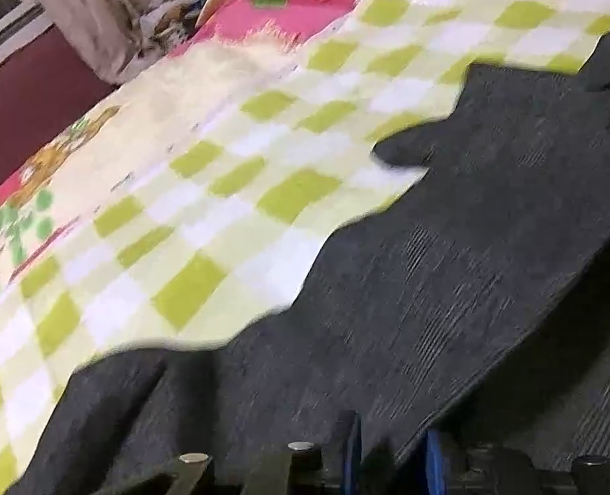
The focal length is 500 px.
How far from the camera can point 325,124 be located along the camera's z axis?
48.5 cm

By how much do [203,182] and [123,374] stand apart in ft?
0.928

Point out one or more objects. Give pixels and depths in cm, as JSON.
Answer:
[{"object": "checked bed", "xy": [228, 127], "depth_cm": 58.2}]

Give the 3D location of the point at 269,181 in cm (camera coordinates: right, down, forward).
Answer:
(-3.1, -5.7, 42.7)

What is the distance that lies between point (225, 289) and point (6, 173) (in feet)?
6.175

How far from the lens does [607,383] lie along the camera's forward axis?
0.514 feet

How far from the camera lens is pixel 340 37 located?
637 millimetres

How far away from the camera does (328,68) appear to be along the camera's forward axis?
1.975 ft

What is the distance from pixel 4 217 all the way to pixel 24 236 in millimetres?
220

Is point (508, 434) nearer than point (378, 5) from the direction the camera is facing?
Yes

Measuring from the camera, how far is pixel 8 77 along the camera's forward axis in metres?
1.704

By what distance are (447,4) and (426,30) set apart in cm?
6.8

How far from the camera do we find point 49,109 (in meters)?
1.799

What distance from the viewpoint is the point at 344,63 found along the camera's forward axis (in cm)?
59.2

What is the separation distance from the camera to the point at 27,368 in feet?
1.248

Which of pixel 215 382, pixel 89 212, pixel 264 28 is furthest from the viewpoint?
pixel 264 28

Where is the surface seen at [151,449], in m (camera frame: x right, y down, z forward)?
(-0.077, 0.093, 0.215)

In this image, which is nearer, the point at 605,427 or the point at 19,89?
the point at 605,427
